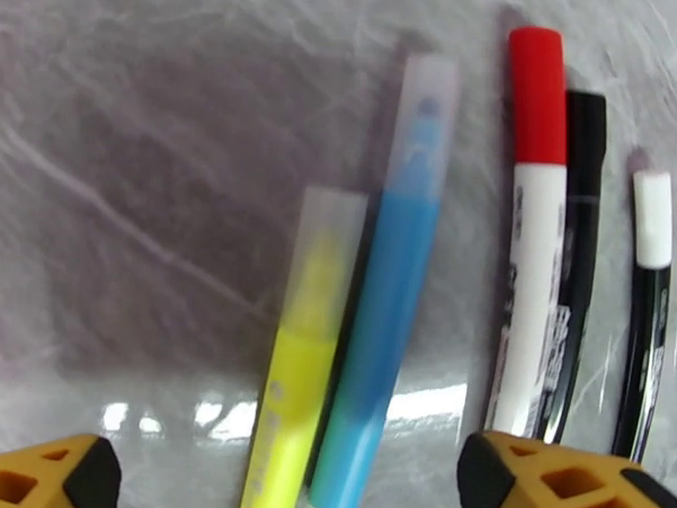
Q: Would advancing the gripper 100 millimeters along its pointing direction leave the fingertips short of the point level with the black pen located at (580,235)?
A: no
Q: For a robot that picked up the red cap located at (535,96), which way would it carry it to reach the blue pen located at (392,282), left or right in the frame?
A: left
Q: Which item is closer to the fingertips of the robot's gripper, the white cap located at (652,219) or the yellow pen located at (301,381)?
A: yellow pen
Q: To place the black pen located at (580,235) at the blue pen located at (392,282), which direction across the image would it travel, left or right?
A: left
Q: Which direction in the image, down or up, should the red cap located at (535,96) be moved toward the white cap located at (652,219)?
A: down
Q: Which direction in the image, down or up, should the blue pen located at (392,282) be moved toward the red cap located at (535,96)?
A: up
